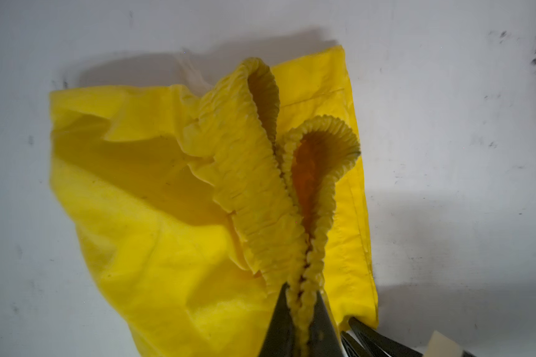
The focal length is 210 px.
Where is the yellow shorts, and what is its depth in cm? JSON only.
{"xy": [162, 249], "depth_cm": 18.4}
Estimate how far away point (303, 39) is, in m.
0.227
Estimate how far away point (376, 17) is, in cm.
23.4
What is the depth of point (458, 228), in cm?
26.9
